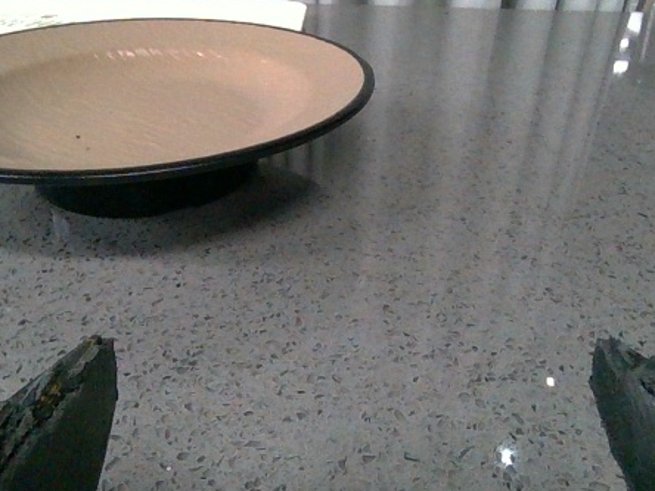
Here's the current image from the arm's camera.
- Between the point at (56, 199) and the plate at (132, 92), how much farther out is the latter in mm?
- 66mm
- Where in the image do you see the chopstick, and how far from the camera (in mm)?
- This image doesn't seem to have a chopstick in it.
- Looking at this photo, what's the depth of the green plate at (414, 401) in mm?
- I can't find the green plate in this picture.
